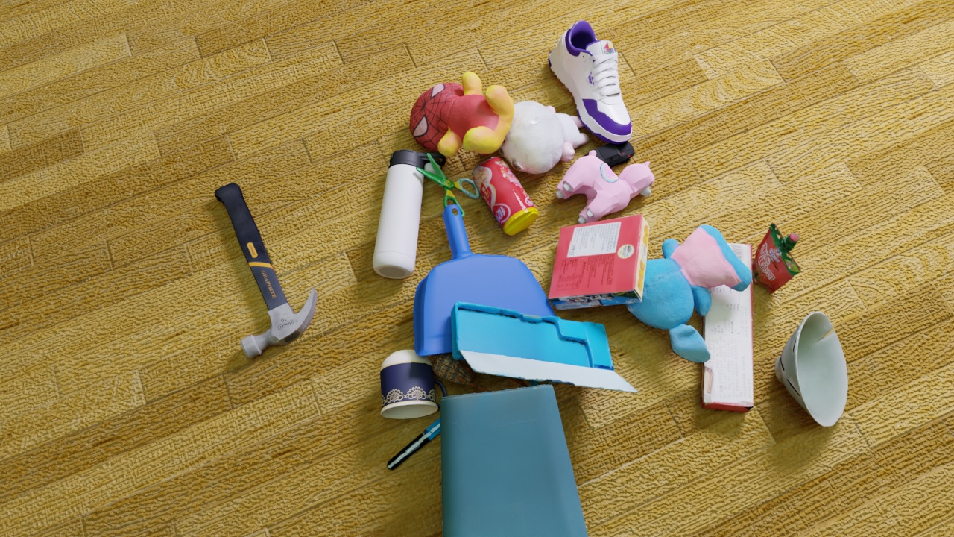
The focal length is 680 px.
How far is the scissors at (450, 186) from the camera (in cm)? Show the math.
Edge pixels: (427, 159), (479, 193)
Real size across the line of sight ≈ 10.6 cm
Size in the image = √((479 - 427)² + (193 - 159)²) = 62 px
Depth = focal length × real size / size in the image = 680 × 10.6 / 62 = 116.3 cm
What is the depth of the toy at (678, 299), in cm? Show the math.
Edge pixels: (728, 244), (672, 349)
Real size across the line of sight ≈ 18.7 cm
Size in the image = √((728 - 672)² + (349 - 244)²) = 119 px
Depth = focal length × real size / size in the image = 680 × 18.7 / 119 = 106.9 cm
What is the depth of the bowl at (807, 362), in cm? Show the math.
Edge pixels: (820, 311), (820, 425)
Real size across the line of sight ≈ 17.4 cm
Size in the image = 425 - 311 = 114 px
Depth = focal length × real size / size in the image = 680 × 17.4 / 114 = 103.8 cm
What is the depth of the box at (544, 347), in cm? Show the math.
Edge pixels: (453, 355), (630, 384)
Real size across the line of sight ≈ 25.5 cm
Size in the image = √((630 - 453)² + (384 - 355)²) = 179 px
Depth = focal length × real size / size in the image = 680 × 25.5 / 179 = 96.9 cm
